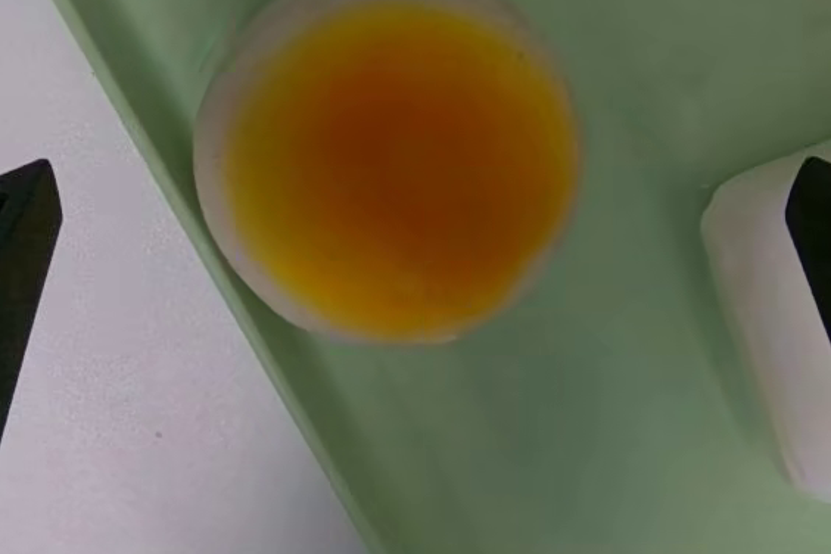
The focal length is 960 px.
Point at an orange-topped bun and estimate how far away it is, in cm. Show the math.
Position in the image: (389, 151)
Edge pixels: (232, 60), (546, 253)
Apparent size = sqrt((546 - 232)**2 + (253 - 60)**2) = 369 px
Actual size ~ 6.1 cm
Distance from the camera = focal length * actual size / apparent size = 960 * 6.1 / 369 = 15.9 cm
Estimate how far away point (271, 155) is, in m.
0.152
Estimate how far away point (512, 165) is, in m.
0.151
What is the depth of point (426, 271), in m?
0.154
